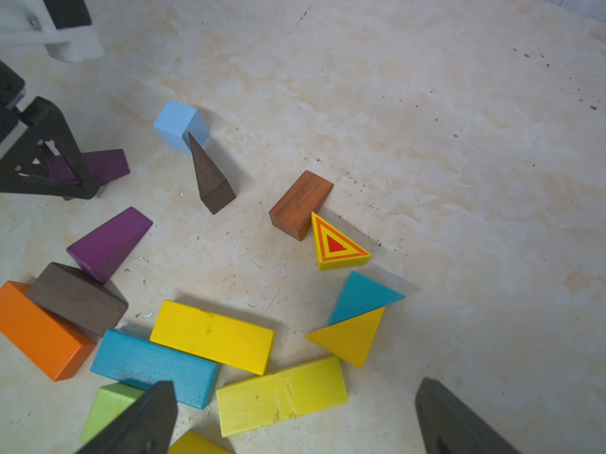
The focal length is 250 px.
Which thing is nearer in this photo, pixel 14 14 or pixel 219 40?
pixel 14 14

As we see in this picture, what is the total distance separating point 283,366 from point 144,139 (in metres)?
0.24

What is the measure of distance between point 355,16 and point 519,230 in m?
0.27

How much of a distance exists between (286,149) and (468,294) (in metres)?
0.19

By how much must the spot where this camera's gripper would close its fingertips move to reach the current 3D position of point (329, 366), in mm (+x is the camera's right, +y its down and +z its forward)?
(20, 35, 80)

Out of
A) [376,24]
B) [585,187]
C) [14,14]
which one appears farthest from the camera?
[376,24]

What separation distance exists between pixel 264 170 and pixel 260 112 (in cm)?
6.2

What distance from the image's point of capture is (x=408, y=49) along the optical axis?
28.0 centimetres

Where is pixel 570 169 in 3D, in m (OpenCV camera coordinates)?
(0.233, -0.047, 0.228)

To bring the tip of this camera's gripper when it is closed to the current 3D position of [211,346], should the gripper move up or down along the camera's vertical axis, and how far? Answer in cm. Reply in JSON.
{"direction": "down", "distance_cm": 2.6}

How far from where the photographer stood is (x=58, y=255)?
224 millimetres

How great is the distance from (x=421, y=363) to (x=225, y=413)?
143 millimetres

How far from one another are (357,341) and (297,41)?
0.960 ft

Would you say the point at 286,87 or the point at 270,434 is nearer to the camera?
the point at 270,434

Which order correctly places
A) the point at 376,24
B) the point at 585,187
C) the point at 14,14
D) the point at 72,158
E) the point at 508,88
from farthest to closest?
the point at 376,24
the point at 508,88
the point at 585,187
the point at 72,158
the point at 14,14

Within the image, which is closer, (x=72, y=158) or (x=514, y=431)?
(x=514, y=431)

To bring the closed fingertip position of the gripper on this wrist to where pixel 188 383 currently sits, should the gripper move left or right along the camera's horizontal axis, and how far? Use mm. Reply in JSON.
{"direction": "left", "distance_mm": 80}

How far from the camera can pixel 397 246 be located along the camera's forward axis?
8.35 inches

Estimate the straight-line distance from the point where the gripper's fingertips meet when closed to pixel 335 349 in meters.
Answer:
0.08

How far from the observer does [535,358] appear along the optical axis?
0.18m

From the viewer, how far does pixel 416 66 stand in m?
0.27

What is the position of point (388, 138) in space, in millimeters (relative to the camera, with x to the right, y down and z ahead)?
(81, -77, 246)

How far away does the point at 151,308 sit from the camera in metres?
0.20

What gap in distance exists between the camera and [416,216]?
22.0 cm

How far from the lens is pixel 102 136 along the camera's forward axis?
0.26 metres

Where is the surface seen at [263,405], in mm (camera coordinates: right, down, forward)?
(-27, 113, 166)

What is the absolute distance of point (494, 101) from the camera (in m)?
0.26
